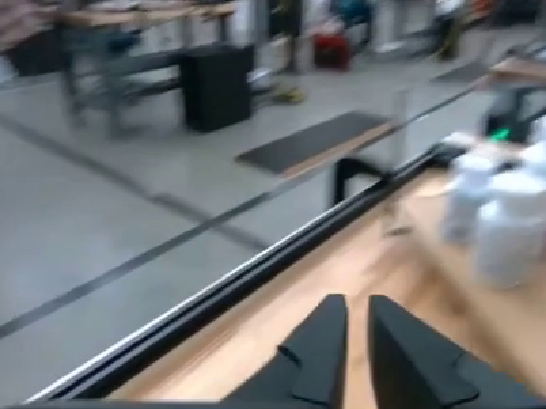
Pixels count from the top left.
If an object sitting exactly at the photo's centre swapped places with the white bottle @ <512, 216>, which way would that object move, left or right?
Right
Compared with the spot now at the image centre, does the white bottle @ <512, 216> slip out of the picture later or earlier when the camera turns left?
Earlier
